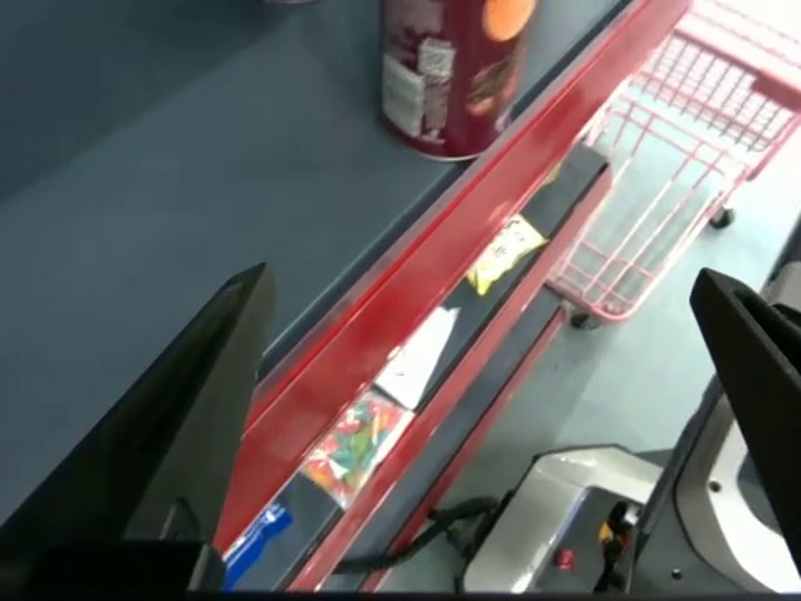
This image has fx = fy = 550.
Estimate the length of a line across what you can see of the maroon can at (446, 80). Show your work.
Real size ≈ 6.3 cm
Edge pixels: (382, 80), (519, 80)
Size in the image = 519 - 382 = 137 px
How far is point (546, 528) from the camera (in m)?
0.912
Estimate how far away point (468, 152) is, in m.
0.267
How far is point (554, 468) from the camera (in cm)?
95.6
